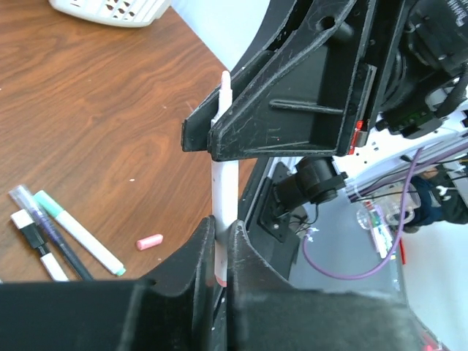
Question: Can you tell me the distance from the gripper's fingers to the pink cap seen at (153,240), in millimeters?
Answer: I'd put it at 238 mm.

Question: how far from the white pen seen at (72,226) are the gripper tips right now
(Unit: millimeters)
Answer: Distance is 228 mm.

